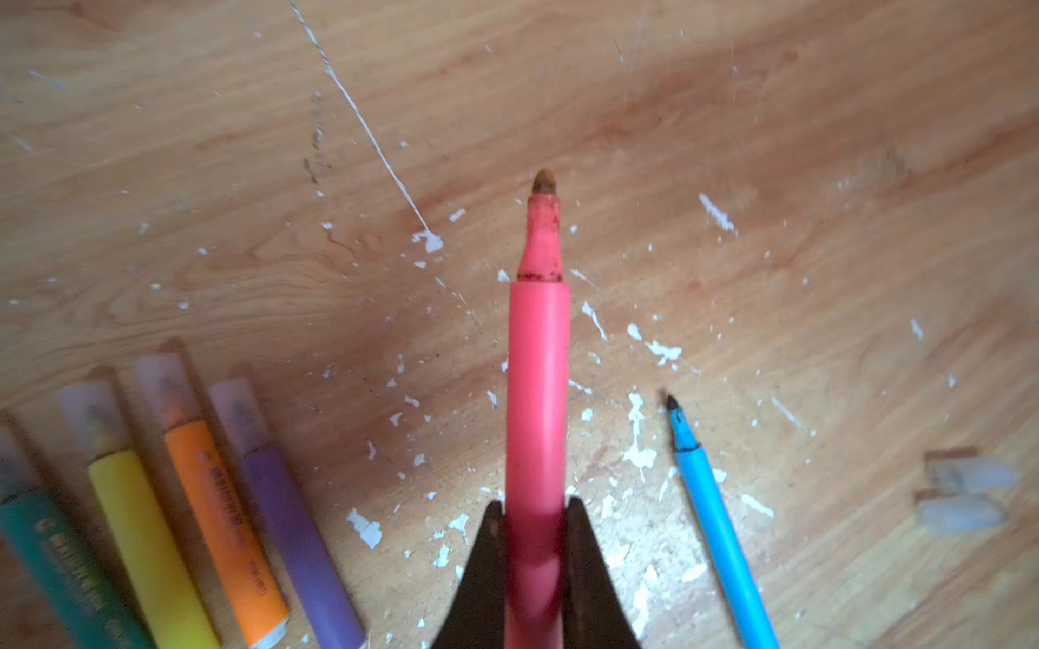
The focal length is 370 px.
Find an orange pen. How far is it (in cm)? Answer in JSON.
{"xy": [232, 544], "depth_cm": 16.0}
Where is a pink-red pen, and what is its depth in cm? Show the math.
Location: (539, 296)
Edge pixels: (507, 408), (566, 410)
Size in pixels = sqrt((566 - 507)^2 + (410 - 408)^2) = 59 px
Actual size ≈ 1.4 cm
Depth = focal length * actual size / size in pixels = 370 * 1.4 / 59 = 8.8 cm
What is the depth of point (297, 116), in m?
0.215
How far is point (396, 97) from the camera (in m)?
0.223
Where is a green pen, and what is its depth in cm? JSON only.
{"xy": [99, 614], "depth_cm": 15.2}
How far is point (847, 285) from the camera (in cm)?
22.6
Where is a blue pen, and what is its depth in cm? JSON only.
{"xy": [730, 562], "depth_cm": 17.6}
